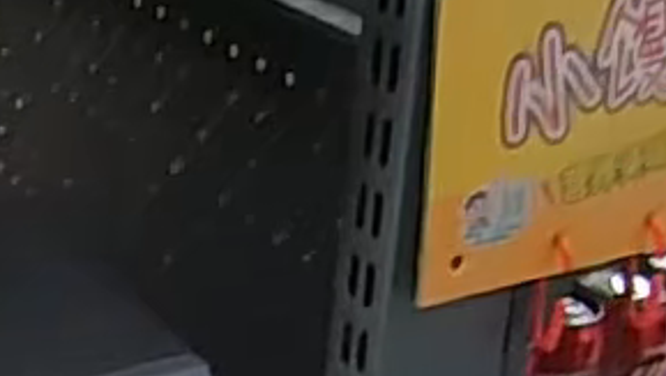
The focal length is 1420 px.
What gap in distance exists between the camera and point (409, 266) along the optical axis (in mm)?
465

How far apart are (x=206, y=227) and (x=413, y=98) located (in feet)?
0.986

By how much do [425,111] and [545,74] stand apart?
0.152 feet

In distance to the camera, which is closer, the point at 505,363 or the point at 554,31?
the point at 554,31

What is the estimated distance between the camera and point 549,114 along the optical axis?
47.0 cm

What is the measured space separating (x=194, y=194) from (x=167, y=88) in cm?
5.7

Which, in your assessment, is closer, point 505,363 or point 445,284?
point 445,284

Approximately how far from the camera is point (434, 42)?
43.8 cm

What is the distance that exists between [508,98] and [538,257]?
6.3 centimetres

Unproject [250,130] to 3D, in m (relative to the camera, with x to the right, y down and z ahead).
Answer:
(-0.038, -0.027, 0.662)

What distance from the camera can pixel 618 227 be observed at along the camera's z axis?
1.658ft

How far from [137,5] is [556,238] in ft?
1.062

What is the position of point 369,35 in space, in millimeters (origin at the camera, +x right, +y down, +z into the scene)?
(12, -50, 461)

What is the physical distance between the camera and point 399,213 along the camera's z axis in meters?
0.463

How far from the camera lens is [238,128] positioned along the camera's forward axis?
0.672 meters

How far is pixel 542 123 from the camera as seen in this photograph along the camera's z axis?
1.541 feet

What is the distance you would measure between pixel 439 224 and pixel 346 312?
5.2 centimetres

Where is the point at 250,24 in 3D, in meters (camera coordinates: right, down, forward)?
(-0.037, -0.074, 0.645)

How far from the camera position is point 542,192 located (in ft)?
1.580

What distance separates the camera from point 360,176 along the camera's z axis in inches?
18.62
